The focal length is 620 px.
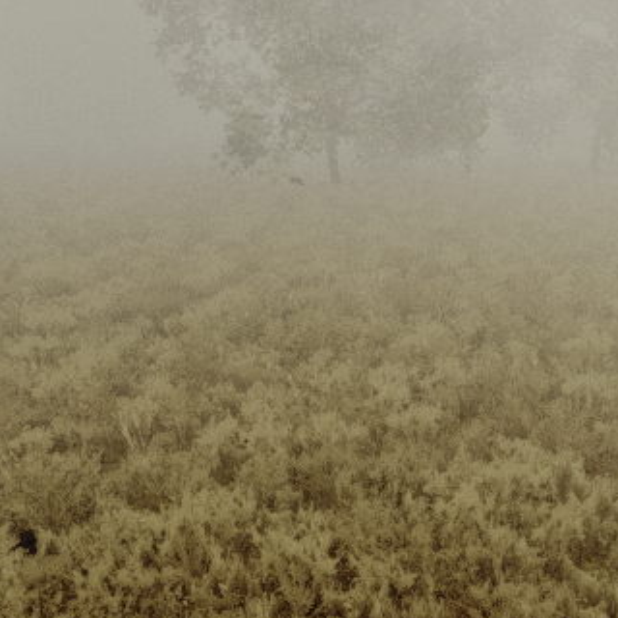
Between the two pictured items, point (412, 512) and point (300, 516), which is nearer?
point (412, 512)

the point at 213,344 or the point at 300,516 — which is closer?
the point at 300,516

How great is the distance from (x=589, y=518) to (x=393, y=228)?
39.9ft

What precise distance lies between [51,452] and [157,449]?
3.41ft

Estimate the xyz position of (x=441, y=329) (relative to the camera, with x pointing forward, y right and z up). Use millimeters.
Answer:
(8943, 1979, -318)

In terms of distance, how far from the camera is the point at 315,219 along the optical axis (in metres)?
17.7

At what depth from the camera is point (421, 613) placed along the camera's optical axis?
150 inches

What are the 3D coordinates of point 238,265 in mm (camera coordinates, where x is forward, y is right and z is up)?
(13357, -1410, 873)

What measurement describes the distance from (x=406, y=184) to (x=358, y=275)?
1381 cm

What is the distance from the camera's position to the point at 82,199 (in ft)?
71.0

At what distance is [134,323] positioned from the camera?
9.78 metres

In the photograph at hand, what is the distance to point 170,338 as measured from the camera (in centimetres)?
919

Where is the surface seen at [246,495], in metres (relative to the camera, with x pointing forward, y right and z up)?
(5.52, -0.53, -1.67)

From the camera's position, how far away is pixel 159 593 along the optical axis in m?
4.41

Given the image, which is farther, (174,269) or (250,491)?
(174,269)

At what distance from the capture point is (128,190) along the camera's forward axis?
963 inches

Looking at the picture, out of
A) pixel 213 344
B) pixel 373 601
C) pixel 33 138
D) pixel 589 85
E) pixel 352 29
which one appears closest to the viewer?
pixel 373 601

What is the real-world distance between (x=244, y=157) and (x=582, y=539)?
19554mm

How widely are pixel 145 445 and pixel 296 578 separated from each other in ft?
10.1

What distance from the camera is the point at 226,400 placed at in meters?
7.36

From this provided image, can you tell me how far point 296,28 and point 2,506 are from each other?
19101 millimetres

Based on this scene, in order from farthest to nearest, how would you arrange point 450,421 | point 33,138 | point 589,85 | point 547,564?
point 33,138, point 589,85, point 450,421, point 547,564
